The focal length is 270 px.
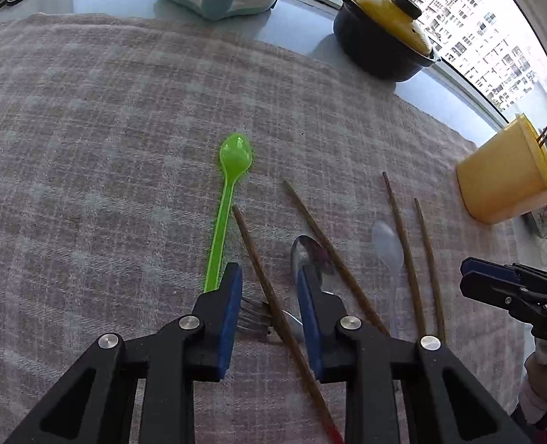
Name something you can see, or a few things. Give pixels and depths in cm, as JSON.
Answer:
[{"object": "metal spoon", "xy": [308, 254], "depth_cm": 17.5}, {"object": "green spoon", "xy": [229, 199], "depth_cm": 18.0}, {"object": "fork", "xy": [256, 317], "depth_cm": 16.4}, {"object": "yellow lid", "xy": [393, 18], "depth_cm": 24.6}, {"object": "checked cloth", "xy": [92, 125], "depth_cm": 15.8}]

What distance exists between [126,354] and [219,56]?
0.844ft

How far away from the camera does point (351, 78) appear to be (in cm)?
29.4

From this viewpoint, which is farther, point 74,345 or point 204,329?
point 74,345

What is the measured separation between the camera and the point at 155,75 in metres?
0.191

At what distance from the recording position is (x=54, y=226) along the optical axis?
13.0 cm

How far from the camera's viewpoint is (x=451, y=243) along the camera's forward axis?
0.876 feet

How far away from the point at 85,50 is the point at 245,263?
251 millimetres

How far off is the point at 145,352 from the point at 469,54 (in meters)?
0.795

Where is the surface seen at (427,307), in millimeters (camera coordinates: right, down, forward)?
(150, 86, 222)

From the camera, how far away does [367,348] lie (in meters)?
0.064

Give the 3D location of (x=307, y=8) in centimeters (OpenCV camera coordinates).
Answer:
(6.0, -35.6, 34.3)

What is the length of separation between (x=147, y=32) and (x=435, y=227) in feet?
1.239

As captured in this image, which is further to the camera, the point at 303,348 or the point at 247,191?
the point at 247,191

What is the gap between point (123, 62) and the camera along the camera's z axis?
0.600 feet

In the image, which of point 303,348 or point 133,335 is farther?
point 303,348

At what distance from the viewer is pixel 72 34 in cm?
16.9

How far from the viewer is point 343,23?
287 millimetres
